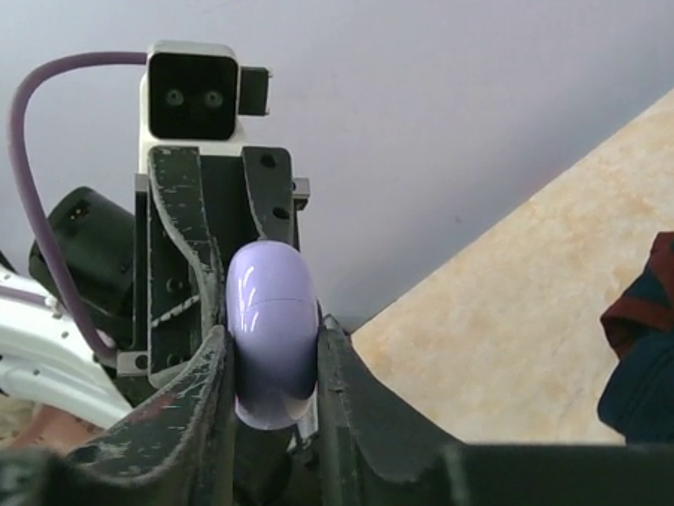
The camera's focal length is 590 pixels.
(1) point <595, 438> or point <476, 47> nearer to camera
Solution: point <595, 438>
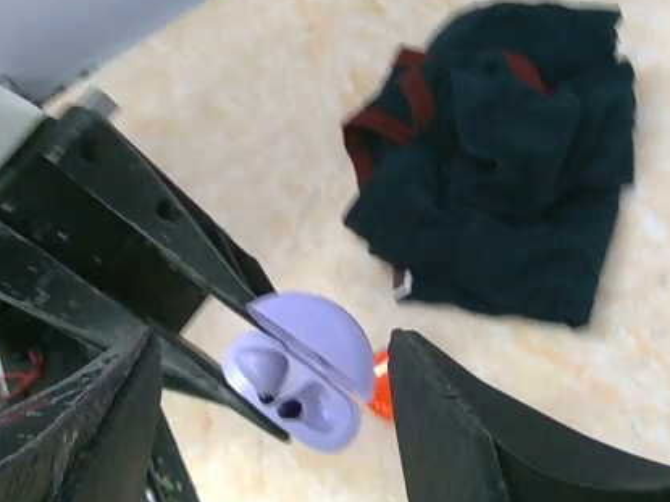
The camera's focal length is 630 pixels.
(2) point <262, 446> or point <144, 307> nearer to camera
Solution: point <144, 307>
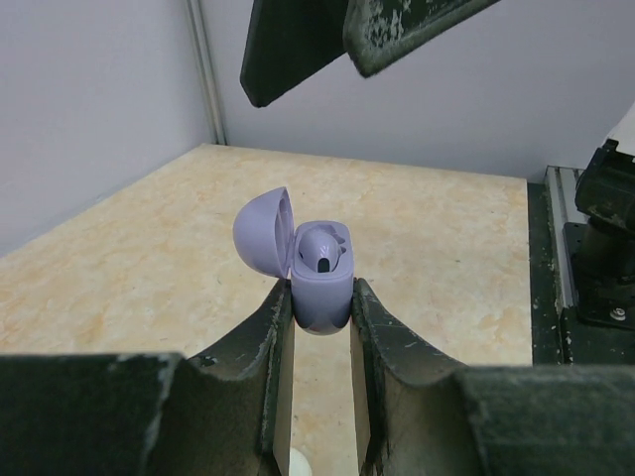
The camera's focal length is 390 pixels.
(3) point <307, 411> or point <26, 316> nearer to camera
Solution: point <307, 411>
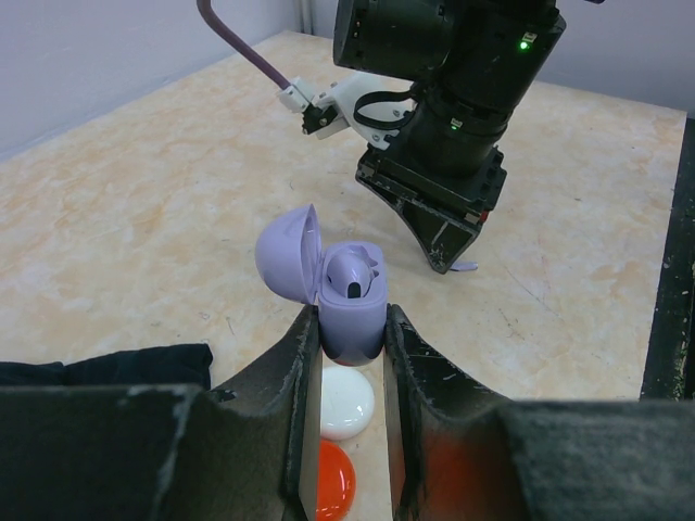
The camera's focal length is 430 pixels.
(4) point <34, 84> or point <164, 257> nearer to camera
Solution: point <164, 257>
